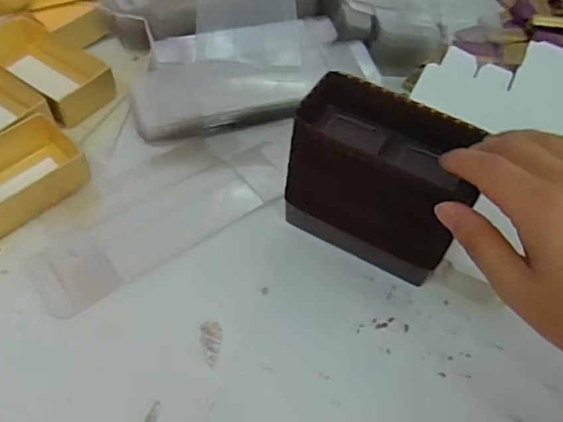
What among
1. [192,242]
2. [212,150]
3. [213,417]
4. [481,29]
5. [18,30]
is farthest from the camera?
[481,29]

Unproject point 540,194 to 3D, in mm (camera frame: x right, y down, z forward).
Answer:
(108, -7, 222)

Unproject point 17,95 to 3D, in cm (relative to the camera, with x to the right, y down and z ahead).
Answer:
(-23.9, -10.4, 48.2)

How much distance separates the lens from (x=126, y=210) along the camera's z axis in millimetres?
388

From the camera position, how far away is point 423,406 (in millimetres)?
315

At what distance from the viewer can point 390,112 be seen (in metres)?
0.333

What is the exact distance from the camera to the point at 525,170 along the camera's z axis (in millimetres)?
232

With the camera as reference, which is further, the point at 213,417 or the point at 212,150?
the point at 212,150

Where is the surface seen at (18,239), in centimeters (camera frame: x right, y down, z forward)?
(-18.1, 1.9, 36.5)

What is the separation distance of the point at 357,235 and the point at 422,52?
0.223m

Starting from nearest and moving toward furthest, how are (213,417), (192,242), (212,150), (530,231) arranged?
(530,231), (213,417), (192,242), (212,150)

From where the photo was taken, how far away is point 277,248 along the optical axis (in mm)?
375

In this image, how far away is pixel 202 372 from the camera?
321 mm

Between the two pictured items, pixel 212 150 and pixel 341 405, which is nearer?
pixel 341 405

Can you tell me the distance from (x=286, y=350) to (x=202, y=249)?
0.093 meters

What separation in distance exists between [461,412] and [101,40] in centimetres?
43.0

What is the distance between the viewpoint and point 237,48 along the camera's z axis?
1.470ft

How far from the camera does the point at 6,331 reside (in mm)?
328

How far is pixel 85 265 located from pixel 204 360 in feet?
0.345

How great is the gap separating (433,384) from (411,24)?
31.8 centimetres

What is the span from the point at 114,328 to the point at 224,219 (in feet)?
0.350

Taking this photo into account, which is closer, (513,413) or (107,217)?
(513,413)

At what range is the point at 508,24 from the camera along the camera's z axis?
1.856ft
